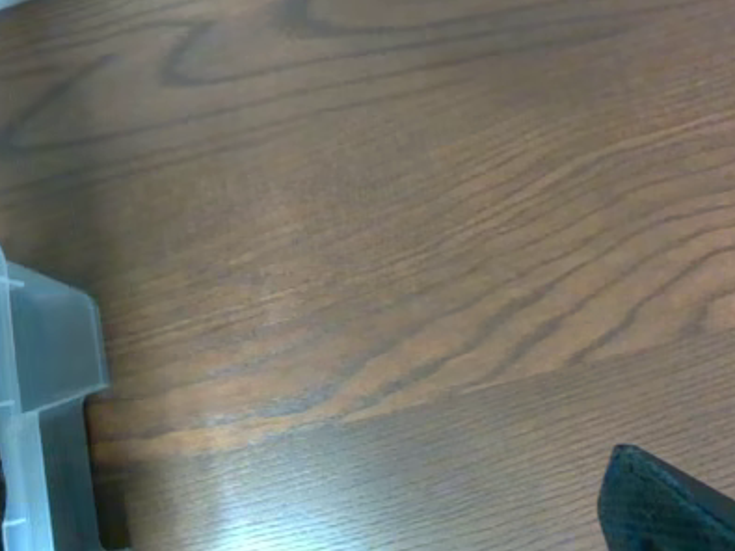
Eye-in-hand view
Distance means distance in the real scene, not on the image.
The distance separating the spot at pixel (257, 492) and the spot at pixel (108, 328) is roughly 14 cm.
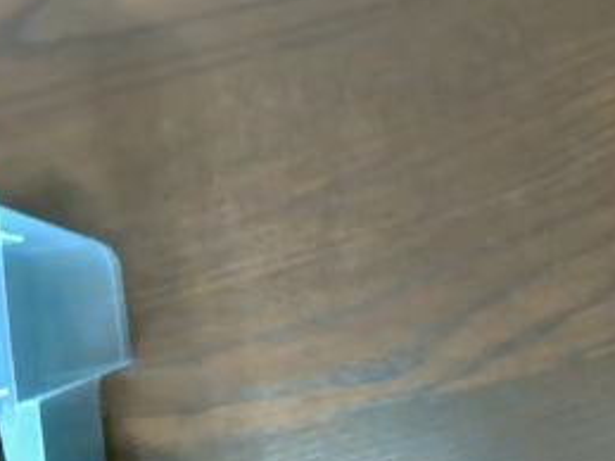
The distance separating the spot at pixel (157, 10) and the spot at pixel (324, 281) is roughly 18 cm.
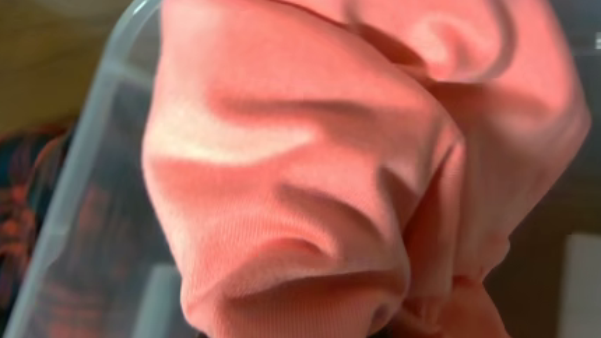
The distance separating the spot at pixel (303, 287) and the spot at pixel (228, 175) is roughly 3 cm.
